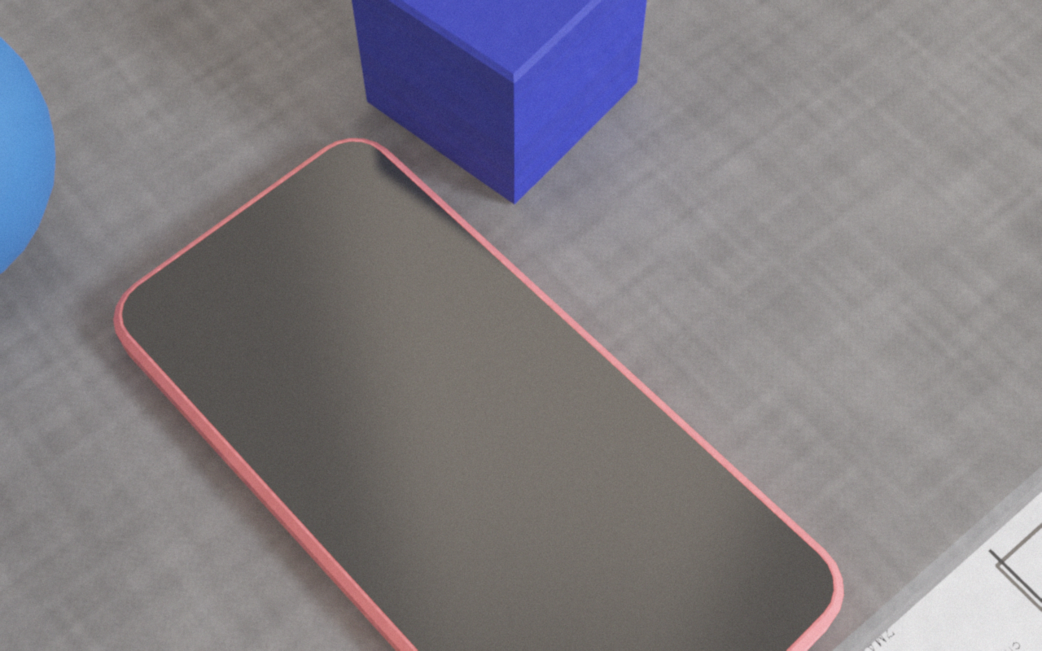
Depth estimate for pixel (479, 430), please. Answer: Pixel (479, 430) lies at roughly 10.7 inches from the camera.
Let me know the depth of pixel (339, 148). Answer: The estimated depth of pixel (339, 148) from the camera is 11.9 inches.
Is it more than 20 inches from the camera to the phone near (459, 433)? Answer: No
